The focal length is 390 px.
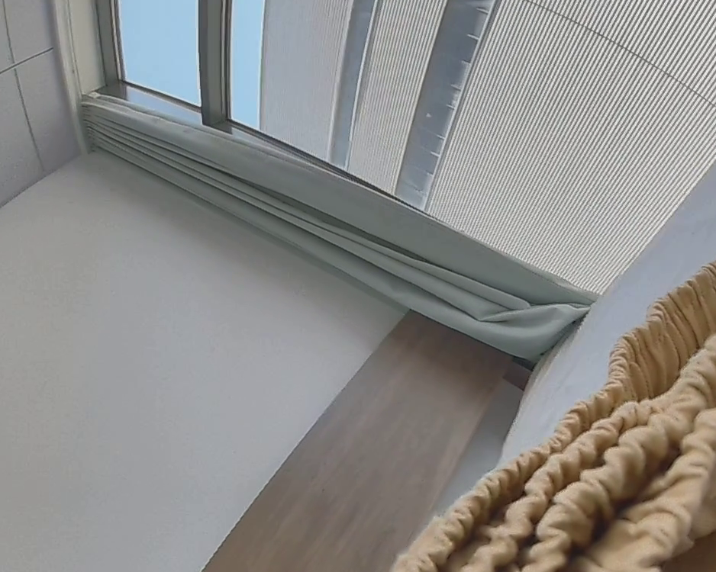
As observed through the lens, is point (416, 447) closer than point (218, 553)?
No

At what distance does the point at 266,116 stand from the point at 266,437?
1.130 meters

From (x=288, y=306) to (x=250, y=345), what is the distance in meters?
0.199

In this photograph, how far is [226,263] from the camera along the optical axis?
1525mm

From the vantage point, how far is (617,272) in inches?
37.07

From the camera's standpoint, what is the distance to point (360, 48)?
3.693 ft

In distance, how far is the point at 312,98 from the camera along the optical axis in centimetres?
131.8

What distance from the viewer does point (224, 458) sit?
98.7 centimetres

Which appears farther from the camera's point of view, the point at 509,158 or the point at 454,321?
the point at 454,321

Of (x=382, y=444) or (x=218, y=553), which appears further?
(x=382, y=444)

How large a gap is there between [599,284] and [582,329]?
0.177m

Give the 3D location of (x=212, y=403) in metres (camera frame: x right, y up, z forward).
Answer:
(-0.430, -0.316, 1.109)

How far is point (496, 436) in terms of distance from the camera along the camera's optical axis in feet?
3.405

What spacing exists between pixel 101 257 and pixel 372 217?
1109 millimetres

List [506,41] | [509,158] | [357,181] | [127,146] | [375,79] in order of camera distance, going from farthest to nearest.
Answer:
[127,146] > [357,181] > [375,79] > [509,158] > [506,41]

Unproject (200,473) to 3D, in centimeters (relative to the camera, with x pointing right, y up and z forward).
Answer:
(-43.4, -46.1, 95.3)

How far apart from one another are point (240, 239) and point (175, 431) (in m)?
0.821

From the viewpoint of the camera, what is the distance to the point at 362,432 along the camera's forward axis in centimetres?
103.0

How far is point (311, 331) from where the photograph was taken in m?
1.319

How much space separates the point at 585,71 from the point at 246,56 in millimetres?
1182

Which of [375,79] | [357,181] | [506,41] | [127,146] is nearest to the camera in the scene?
[506,41]

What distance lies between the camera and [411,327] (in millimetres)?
1307

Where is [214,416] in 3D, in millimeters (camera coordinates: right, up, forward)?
(-417, -346, 1080)
